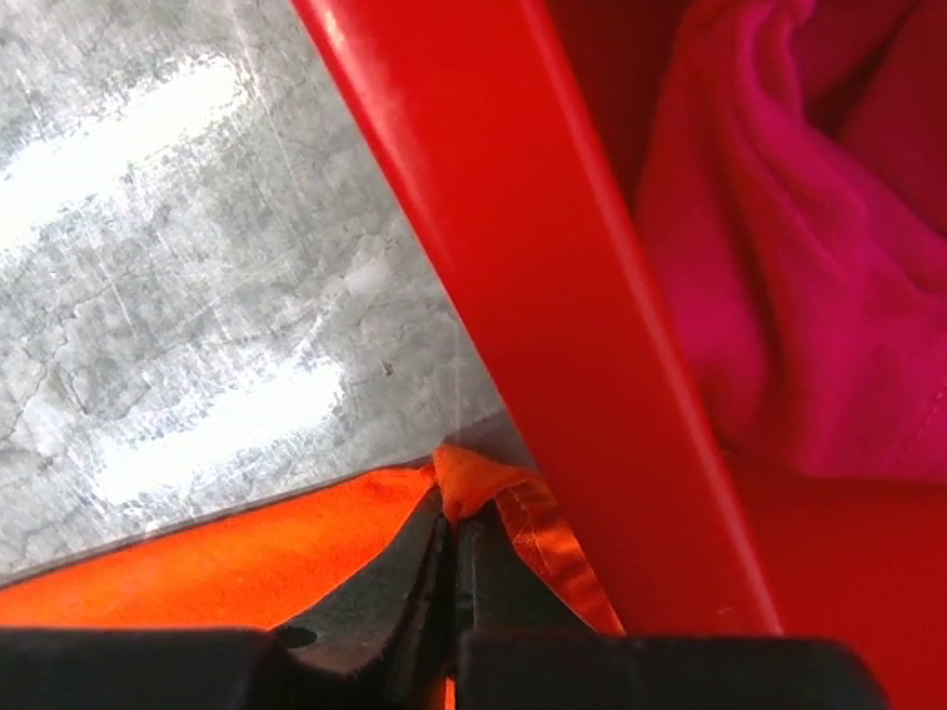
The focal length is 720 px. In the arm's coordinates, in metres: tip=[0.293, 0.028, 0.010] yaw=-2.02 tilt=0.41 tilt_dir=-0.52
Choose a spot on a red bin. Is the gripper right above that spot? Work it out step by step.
Red bin: pixel (525, 294)
Spot straight below the gripper: (458, 498)
Gap right in the image ≈ 0.007 m
Gap up in the image ≈ 0.068 m
Image right, in the arm's axes = (cos(yaw), sin(yaw)) = (cos(-2.02), sin(-2.02)) = (-0.434, -0.901)
Image up, in the arm's axes = (-sin(yaw), cos(yaw)) = (0.901, -0.434)
Move = gap right · image right + gap up · image up = 0.007 · (-0.434, -0.901) + 0.068 · (0.901, -0.434) = (0.058, -0.036) m
New position = tip + move = (0.293, 0.028) + (0.058, -0.036) = (0.351, -0.008) m
Length of the move = √(0.058² + (-0.036)²) = 0.068 m
Lined up (within 0.02 m)? 0.068 ≥ 0.02, so no
